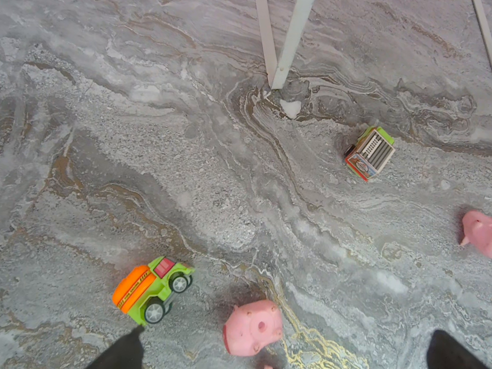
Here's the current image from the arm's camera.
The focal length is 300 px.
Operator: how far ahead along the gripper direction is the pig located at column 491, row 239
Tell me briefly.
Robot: Approx. 6.0in.
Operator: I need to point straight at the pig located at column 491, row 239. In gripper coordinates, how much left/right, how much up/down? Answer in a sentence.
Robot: Go 7.4in right and 3.1in down.
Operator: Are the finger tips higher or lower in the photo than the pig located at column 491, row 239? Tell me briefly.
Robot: In the photo, the finger tips appear lower than the pig located at column 491, row 239.
